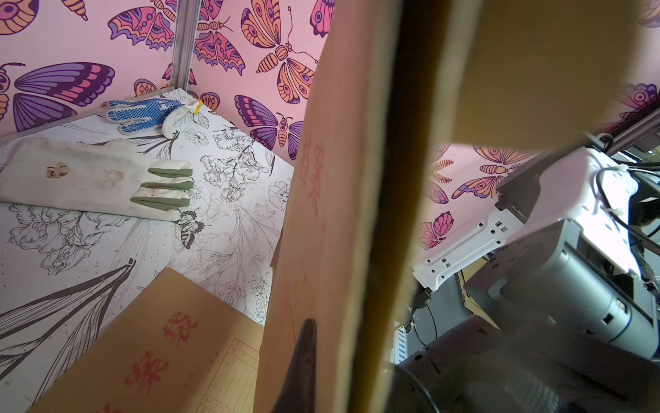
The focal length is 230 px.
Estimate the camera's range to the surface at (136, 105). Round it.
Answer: 54 centimetres
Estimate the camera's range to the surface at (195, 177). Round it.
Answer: 53 centimetres
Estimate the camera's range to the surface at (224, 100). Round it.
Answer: 73 centimetres
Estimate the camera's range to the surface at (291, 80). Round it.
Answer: 65 centimetres
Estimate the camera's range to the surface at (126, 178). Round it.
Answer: 44 centimetres
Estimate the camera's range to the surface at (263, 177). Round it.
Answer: 64 centimetres
